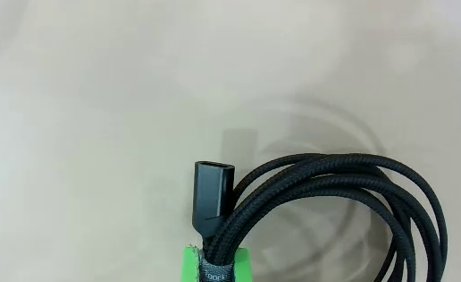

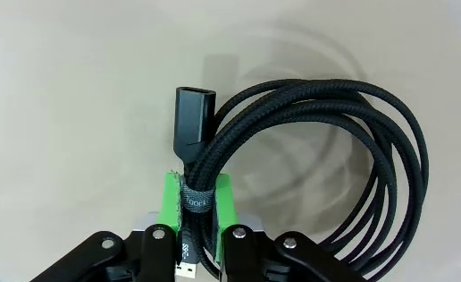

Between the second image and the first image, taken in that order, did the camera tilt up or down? up
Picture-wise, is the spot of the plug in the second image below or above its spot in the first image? above
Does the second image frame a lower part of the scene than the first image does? yes
